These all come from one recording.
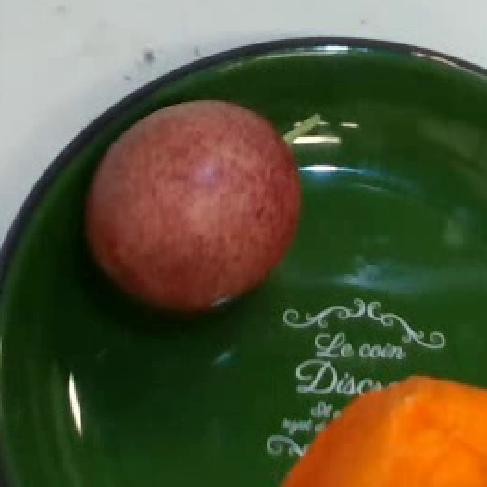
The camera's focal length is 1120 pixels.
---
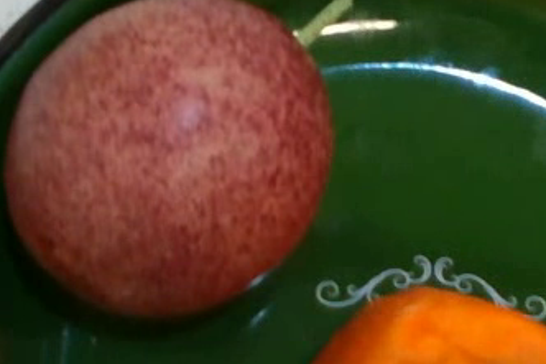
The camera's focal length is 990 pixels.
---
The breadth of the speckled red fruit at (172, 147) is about 6.6 centimetres.
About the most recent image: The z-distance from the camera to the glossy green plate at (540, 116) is 24.1 centimetres.
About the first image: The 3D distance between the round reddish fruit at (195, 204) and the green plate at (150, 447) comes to 7.8 centimetres.
